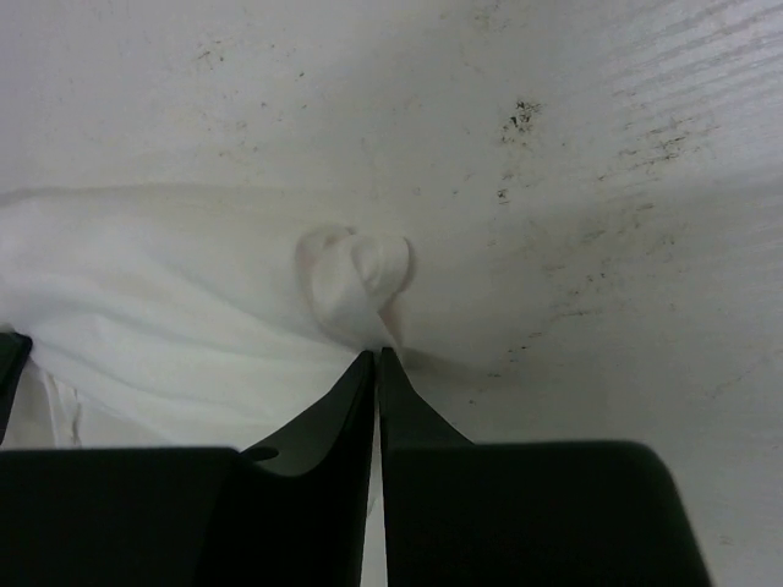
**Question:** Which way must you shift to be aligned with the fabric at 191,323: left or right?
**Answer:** left

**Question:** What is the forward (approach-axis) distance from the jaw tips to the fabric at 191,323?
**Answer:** approximately 3.9 centimetres

